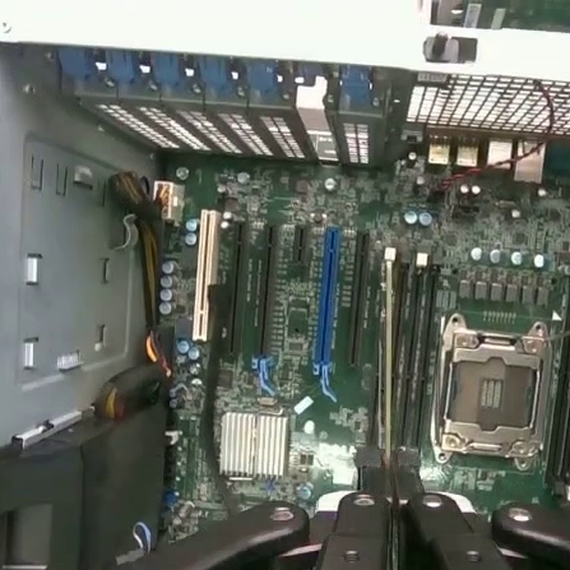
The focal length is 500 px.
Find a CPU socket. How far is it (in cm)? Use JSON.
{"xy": [494, 372], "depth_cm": 33.9}
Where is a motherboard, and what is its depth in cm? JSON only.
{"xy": [415, 305], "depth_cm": 33.8}
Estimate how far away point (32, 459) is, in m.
0.217
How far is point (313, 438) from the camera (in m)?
0.348
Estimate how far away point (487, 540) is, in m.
0.090
